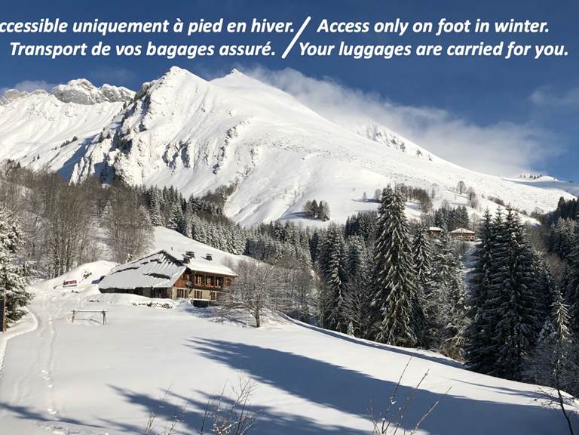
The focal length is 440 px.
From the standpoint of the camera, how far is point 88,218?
74812 millimetres

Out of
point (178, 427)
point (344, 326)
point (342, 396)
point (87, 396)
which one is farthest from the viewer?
point (344, 326)

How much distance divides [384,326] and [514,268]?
13.0m

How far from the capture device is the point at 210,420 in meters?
13.9

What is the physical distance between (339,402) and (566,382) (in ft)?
28.3

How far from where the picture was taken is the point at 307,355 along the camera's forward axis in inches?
1004

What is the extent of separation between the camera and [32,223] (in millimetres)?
67188

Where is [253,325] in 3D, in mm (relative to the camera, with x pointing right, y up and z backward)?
(-3123, -9368, -38000)

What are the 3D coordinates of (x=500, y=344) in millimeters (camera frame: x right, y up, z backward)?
(14657, -8805, -30203)

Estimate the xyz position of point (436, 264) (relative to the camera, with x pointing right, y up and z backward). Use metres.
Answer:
(16.76, -5.36, -49.56)

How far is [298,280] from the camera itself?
229 feet

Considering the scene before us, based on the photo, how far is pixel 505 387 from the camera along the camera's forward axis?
21.4m

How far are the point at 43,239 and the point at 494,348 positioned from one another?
63.4 metres

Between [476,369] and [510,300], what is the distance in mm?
5534

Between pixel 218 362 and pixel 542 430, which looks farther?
pixel 218 362

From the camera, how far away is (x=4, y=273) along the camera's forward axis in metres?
27.9

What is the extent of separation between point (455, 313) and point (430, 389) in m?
25.8

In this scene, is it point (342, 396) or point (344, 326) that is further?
point (344, 326)

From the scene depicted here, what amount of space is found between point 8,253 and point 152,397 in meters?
19.8

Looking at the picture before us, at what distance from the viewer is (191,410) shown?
14328 millimetres

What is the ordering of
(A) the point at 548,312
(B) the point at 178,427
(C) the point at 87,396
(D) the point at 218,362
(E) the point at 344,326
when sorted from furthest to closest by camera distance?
(E) the point at 344,326
(A) the point at 548,312
(D) the point at 218,362
(C) the point at 87,396
(B) the point at 178,427

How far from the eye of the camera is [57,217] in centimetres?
6469

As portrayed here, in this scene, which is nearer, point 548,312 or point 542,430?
point 542,430
